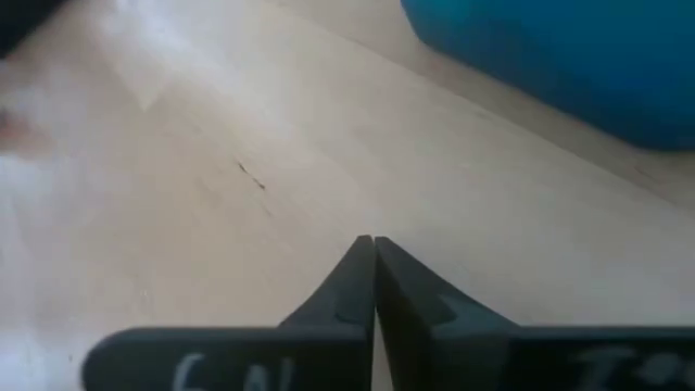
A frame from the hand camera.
| point x=172, y=297 depth from viewpoint (inches) | 5 |
| closest between point x=512, y=255 and point x=163, y=325 | point x=512, y=255 |
| distance camera to point x=240, y=47 (inches) | 8 |
| dist point x=438, y=209 to point x=163, y=325 (inches) | 4 |
| point x=86, y=67 camera distance (inches) | 10 |
